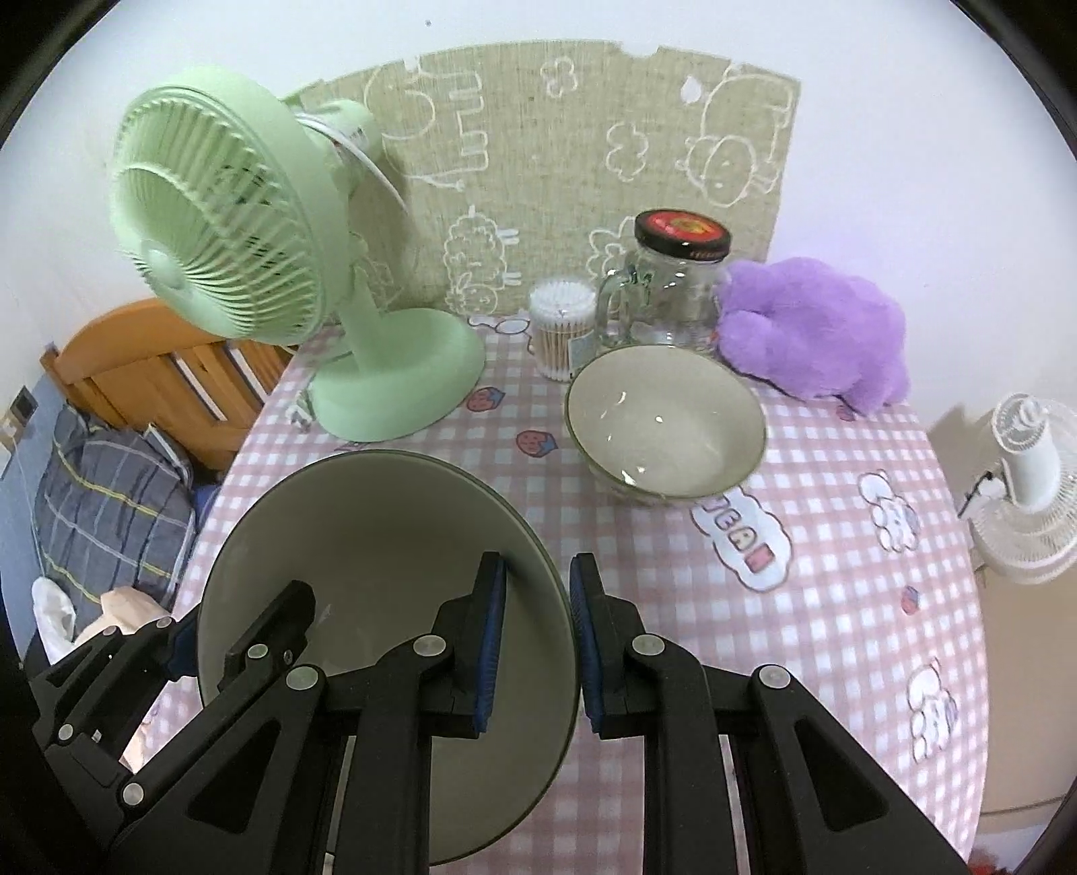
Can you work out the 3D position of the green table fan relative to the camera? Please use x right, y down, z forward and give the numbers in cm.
[-13.2, -9.5, 15.9]
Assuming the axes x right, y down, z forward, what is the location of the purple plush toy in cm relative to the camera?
[24.3, -11.3, 28.7]
